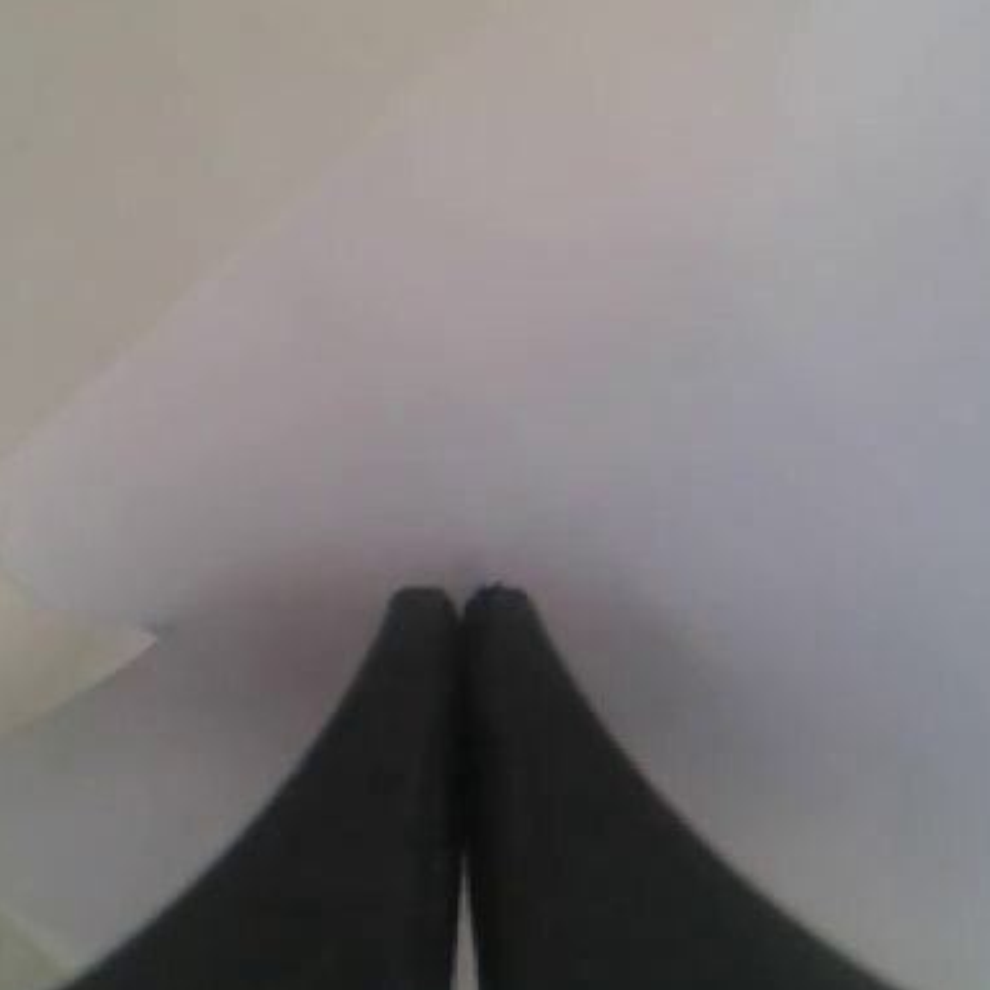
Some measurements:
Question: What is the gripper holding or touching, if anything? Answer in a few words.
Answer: Possibly the pale sheet-like material

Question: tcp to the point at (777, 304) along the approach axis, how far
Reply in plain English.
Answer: 5.4 centimetres forward.

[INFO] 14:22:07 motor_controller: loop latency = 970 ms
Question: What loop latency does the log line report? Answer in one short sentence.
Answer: The reported loop latency is 970 ms.

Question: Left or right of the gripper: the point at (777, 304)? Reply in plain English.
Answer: Right for the point at (777, 304).

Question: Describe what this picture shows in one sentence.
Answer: Two dark gripper fingers, close together at the tips, point into a blurry view of a pale white or greyish sheet-like material over a beige surface.

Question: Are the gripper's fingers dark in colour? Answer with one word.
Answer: Yes

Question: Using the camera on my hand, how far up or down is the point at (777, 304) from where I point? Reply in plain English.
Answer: Approximately 2.0 centimetres up.

